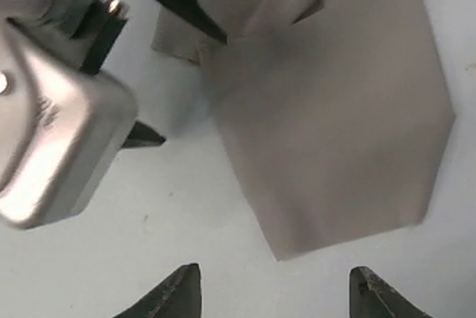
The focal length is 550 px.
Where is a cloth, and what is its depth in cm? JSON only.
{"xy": [334, 112], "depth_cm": 27.7}
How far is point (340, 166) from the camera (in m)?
0.274
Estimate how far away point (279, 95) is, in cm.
28.8
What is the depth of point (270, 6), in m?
0.293
